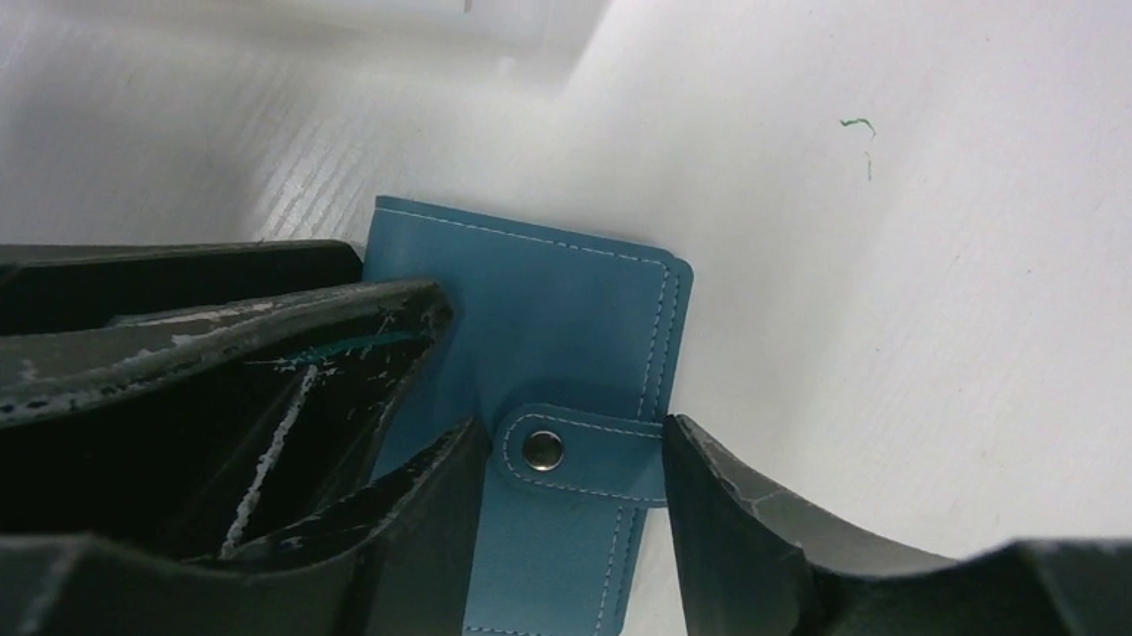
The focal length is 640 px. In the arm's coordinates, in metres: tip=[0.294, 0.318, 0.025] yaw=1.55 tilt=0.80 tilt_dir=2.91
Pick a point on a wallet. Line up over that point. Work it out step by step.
Wallet: at (575, 323)
Where the gripper would land: (565, 420)
Error right in the picture ~ 0.004 m
Error up in the picture ~ 0.023 m
Picture right, in the arm's axes = (cos(yaw), sin(yaw)) = (cos(1.55), sin(1.55)) = (0.021, 1.000)
Picture up, in the arm's axes = (-sin(yaw), cos(yaw)) = (-1.000, 0.021)
Move = error right * picture right + error up * picture up = 0.004 * (0.021, 1.000) + 0.023 * (-1.000, 0.021) = (-0.023, 0.004) m
Goal = tip + move = (0.294, 0.318) + (-0.023, 0.004) = (0.271, 0.322) m
Length of the move = sqrt((-0.023)**2 + 0.004**2) = 0.023 m
Lined up before the move (within 0.02 m)? 0.023 >= 0.02, so no
